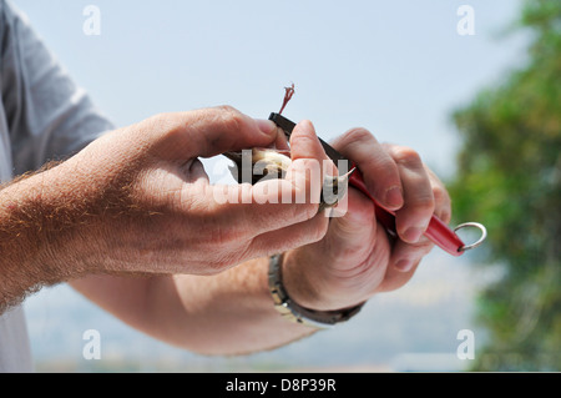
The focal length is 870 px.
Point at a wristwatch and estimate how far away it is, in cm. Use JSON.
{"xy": [298, 310], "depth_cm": 64.8}
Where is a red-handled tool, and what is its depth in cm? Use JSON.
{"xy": [387, 215], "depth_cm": 58.9}
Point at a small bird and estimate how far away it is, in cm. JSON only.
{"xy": [278, 170], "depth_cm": 47.9}
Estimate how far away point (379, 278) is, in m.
0.630
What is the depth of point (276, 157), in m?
0.485
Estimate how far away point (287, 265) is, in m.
0.649
